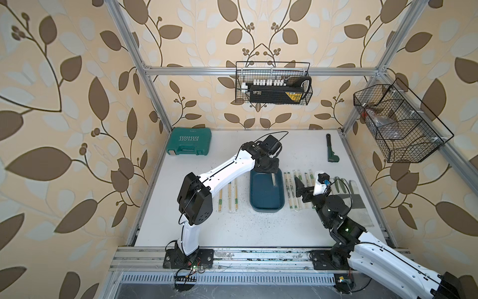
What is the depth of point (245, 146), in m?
0.607
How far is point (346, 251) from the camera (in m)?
0.646
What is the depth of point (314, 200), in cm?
67.8
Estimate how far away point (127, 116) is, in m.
0.847
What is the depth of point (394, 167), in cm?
87.5
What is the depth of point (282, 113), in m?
1.160
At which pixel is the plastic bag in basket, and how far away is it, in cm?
(379, 119), 74.6 cm
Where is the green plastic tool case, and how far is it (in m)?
(196, 141), 1.110 m
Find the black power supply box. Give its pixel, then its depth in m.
(259, 94), 0.850 m
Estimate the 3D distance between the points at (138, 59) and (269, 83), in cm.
63.6
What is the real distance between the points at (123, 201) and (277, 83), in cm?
87.7
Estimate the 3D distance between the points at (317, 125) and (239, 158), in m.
0.864
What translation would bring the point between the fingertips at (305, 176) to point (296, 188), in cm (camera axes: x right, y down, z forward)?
-4.6, 4.4, -3.2
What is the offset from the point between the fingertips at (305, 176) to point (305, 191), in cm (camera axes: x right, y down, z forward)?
-2.5, 4.2, -8.1
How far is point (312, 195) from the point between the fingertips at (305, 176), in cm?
10.3
